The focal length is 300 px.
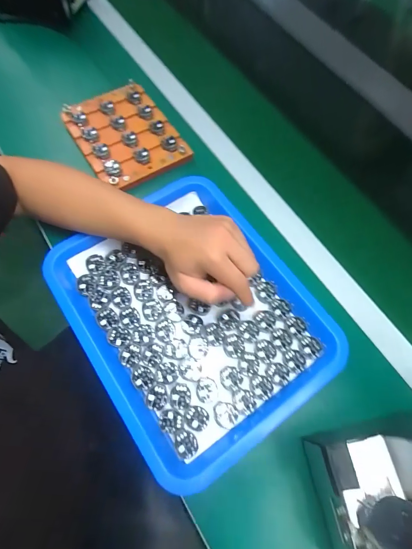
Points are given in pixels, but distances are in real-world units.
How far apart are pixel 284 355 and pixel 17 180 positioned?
1.288 ft

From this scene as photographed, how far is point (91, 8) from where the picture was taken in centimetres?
64.8

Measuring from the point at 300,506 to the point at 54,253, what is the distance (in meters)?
0.415

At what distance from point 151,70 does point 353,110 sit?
2.491ft

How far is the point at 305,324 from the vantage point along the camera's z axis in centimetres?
38.7

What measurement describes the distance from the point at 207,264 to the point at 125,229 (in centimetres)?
12.0

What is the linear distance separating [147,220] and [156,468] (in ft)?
0.860

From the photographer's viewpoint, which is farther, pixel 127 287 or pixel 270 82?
pixel 270 82

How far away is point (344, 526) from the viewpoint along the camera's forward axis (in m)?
0.269

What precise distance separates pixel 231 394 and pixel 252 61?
3.722 feet

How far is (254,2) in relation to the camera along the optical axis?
81.3 cm

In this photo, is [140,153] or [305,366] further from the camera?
[140,153]

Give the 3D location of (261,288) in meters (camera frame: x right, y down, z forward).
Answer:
(0.075, 0.018, 0.409)

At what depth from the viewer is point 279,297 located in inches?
15.89

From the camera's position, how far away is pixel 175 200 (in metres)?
0.455

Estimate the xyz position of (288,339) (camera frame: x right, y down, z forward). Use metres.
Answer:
(0.105, 0.082, 0.384)

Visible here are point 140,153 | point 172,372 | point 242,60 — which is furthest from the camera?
point 242,60

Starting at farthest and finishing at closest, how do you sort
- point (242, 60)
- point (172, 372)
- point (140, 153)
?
point (242, 60)
point (140, 153)
point (172, 372)

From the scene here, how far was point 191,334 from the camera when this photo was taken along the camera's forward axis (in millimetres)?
382

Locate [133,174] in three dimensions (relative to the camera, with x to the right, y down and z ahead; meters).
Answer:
(-0.114, -0.158, 0.479)

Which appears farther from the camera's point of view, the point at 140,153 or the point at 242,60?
the point at 242,60

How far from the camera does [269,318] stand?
1.289ft

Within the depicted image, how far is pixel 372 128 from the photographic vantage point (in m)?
1.052
